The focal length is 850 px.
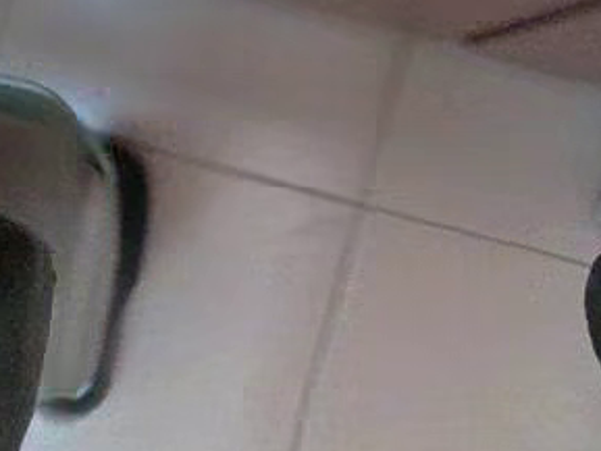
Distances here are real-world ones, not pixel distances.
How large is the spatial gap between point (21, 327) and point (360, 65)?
1.810 feet

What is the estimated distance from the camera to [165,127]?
60.9cm

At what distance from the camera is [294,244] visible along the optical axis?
636 millimetres

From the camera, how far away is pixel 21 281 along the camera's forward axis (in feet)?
0.286

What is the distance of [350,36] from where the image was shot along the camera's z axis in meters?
0.614

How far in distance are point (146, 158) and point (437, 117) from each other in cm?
21.9

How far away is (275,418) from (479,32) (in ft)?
1.062

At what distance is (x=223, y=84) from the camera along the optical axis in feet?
1.999

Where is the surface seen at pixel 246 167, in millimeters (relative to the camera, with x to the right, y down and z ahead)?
(-42, -44, 622)

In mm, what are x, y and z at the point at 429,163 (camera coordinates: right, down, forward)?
(95, -47, 638)

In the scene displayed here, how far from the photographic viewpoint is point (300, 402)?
2.143ft

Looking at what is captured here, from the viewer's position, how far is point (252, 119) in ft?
2.022

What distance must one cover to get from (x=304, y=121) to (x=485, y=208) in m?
0.155

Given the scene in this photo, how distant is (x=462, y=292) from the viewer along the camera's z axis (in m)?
0.657

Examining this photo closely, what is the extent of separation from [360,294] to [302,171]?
0.105 meters

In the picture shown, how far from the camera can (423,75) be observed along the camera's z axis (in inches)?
24.60

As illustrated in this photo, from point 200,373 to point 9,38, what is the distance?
11.21 inches

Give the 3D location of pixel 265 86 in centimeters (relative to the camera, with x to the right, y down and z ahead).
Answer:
(-2.8, -10.3, 61.3)
